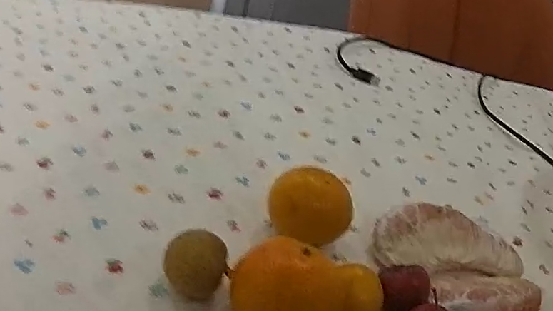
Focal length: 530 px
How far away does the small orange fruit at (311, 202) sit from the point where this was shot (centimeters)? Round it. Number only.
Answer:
24
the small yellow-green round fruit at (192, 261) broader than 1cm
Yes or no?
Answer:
Yes.
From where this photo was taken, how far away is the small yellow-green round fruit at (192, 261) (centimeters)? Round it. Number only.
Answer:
20
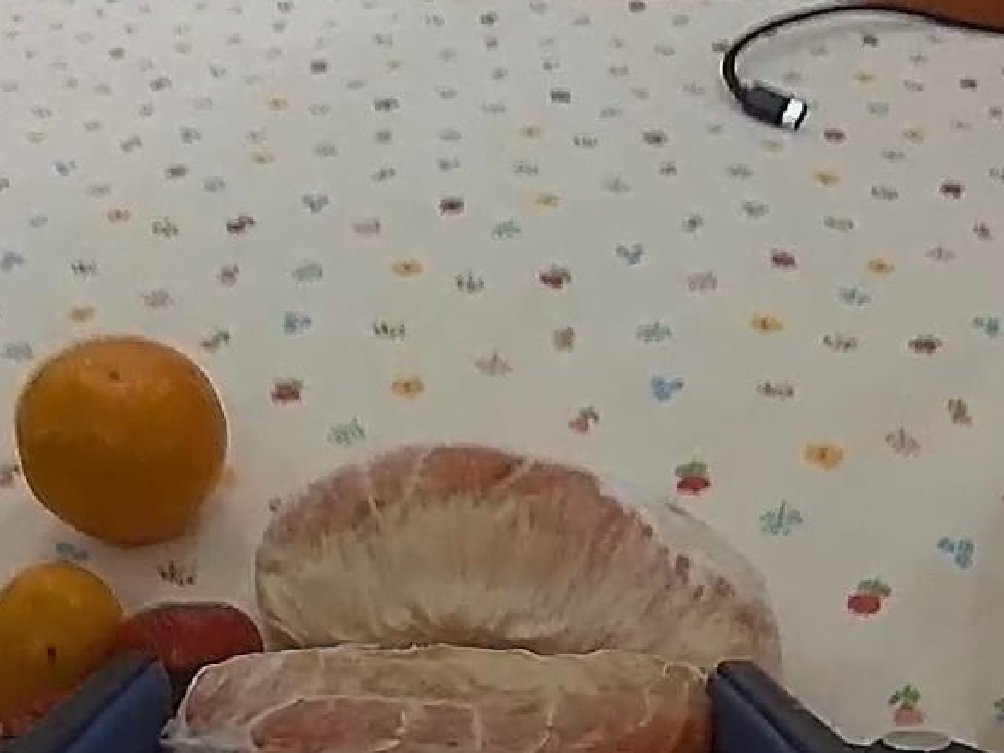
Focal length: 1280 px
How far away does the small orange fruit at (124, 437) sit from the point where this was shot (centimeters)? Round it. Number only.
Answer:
22
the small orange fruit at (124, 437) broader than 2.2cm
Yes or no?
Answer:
Yes.
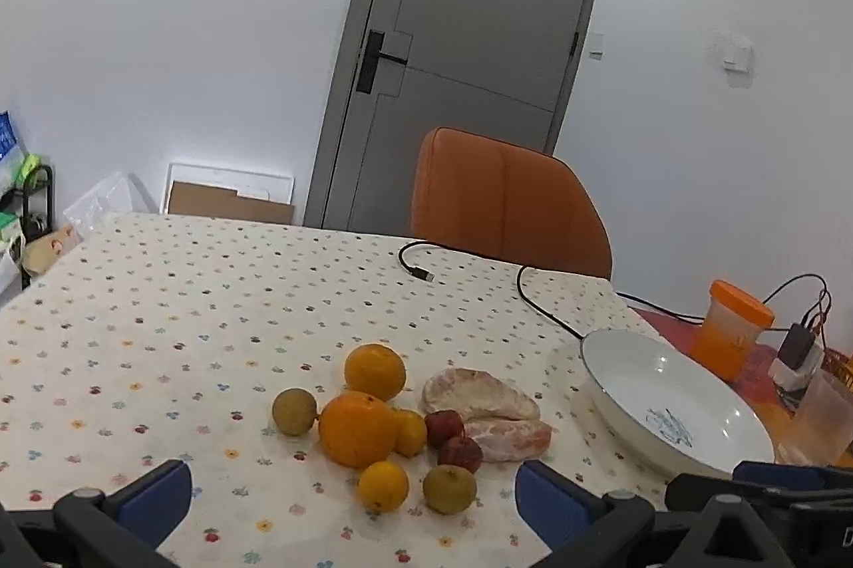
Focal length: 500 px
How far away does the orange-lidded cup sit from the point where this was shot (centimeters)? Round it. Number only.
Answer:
49
